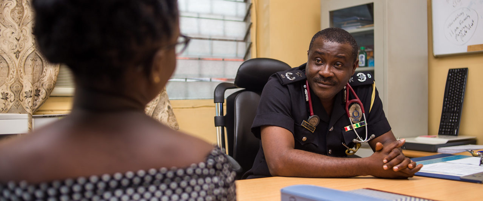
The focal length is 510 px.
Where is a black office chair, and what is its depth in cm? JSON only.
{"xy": [243, 109], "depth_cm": 200.6}
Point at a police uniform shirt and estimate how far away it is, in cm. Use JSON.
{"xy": [296, 110], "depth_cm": 178.7}
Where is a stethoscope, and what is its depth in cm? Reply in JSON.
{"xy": [347, 105], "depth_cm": 182.4}
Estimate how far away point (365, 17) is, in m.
2.562
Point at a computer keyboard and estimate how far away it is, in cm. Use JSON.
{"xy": [453, 102], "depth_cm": 244.0}
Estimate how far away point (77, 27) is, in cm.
81.9
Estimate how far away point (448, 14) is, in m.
2.457
